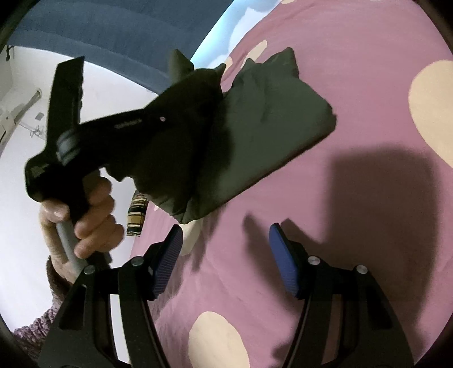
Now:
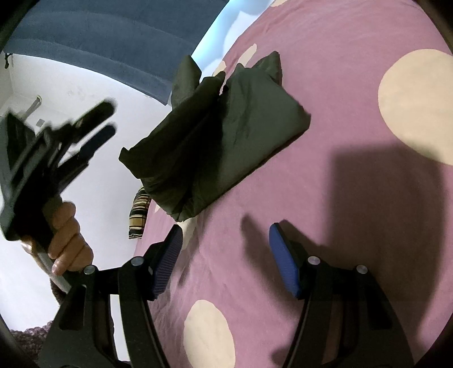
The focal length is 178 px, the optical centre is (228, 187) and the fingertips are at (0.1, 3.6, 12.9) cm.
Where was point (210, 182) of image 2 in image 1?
[218, 184]
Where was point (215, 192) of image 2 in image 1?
[225, 194]
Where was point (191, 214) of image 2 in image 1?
[196, 216]
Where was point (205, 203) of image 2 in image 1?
[213, 205]
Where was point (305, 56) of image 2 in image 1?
[324, 53]
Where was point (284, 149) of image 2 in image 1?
[307, 150]
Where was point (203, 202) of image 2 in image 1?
[210, 205]
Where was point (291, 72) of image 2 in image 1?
[309, 69]
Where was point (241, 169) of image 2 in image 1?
[258, 171]
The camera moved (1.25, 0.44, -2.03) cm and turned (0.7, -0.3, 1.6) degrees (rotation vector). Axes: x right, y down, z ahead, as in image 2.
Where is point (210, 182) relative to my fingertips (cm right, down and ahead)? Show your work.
Match in image 1: (218, 184)
Lens distortion: small
With the camera's turn undone = (218, 184) rotated by (-0.7, 0.3, -1.6) degrees = (219, 186)
Shift in x = 219 - 210 = 9 px, too small to triangulate
Depth by eye ≈ 22.5 cm
Right of the camera = (x - centre x) × depth / focal length = (210 - 228) × 22.5 / 178 = -2.3 cm
Down from the camera = (y - centre y) × depth / focal length = (182 - 187) × 22.5 / 178 = -0.6 cm
From the fingertips = (right, down, depth) - fingertips = (-2.3, -0.6, 22.5) - (0.1, 3.6, 12.9) = (-2.4, -4.2, 9.6) cm
If I closed now, would that point be between the fingertips? no
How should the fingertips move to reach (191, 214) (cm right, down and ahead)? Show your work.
Match in image 1: (196, 216)
Lens distortion: small
With the camera's turn undone = (196, 216) rotated by (-0.7, 0.3, -1.6) degrees = (198, 219)
Shift in x = 198 - 191 = 7 px, too small to triangulate
Depth by eye ≈ 27.0 cm
Right of the camera ≈ -5.9 cm
Down from the camera ≈ 4.2 cm
From the fingertips = (right, down, depth) - fingertips = (-5.9, 4.2, 27.0) - (0.1, 3.6, 12.9) = (-6.0, 0.6, 14.1) cm
If I closed now, would that point be between the fingertips? no
